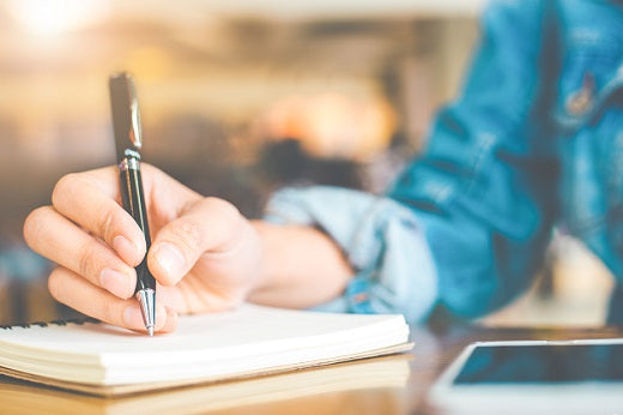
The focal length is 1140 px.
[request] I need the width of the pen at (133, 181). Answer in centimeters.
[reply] 1.0 cm
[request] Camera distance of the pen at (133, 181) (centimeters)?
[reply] 57.3 cm
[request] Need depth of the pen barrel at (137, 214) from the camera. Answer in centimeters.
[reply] 56.3 cm
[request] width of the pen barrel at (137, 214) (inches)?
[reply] 0.3 in
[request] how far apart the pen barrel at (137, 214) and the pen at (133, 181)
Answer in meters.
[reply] 0.019 m
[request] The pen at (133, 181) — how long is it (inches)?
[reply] 5.3 in
